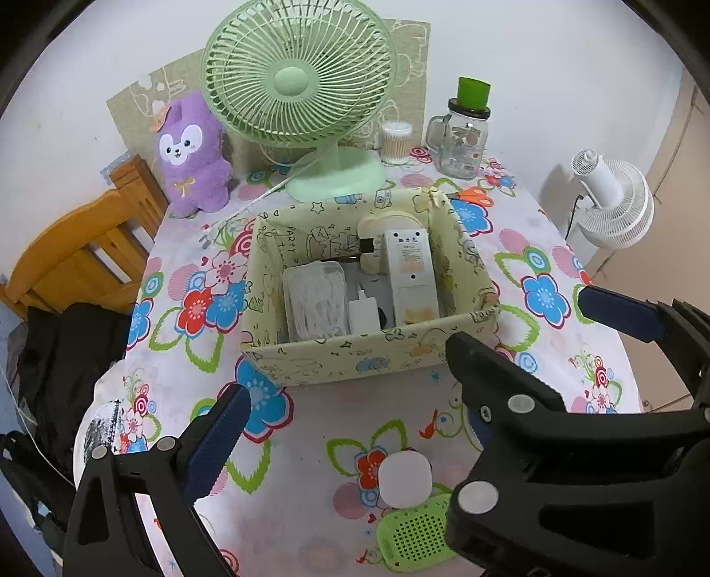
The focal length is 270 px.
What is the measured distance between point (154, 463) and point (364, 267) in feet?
0.892

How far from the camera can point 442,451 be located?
22.5 cm

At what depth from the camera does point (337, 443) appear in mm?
234

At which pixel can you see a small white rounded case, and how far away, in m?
(405, 480), 0.201 m

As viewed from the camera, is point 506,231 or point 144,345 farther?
point 506,231

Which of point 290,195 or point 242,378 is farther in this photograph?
point 290,195

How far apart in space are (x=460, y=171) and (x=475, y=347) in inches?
17.22

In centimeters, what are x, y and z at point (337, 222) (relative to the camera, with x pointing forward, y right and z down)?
(27.2, -2.1, -9.0)

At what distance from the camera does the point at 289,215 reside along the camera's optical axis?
256 mm

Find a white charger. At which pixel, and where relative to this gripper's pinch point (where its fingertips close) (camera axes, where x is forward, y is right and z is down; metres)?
[363, 314], offset (0.114, 0.005, -0.031)

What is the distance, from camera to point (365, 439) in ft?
0.771

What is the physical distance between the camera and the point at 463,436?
230 millimetres

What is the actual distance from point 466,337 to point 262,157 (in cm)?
52.6

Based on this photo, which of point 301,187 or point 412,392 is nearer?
point 412,392

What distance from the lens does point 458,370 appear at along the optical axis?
0.306 feet

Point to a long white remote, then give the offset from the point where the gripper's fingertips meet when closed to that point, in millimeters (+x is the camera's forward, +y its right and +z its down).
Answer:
[411, 275], offset (127, 51, -67)

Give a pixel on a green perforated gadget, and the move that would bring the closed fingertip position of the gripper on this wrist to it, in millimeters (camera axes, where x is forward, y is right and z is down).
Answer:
(413,539), offset (47, 51, 174)

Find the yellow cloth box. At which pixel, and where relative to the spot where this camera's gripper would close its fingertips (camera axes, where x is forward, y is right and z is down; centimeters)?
[355,360], offset (7.2, -0.1, 0.3)

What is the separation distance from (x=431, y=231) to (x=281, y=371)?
0.698 ft

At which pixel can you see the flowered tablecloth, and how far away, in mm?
(311, 426), 243 mm

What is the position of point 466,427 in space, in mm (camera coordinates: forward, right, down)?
(234, 106, 115)

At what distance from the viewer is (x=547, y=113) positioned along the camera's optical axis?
41.7cm

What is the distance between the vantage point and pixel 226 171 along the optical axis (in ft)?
1.244
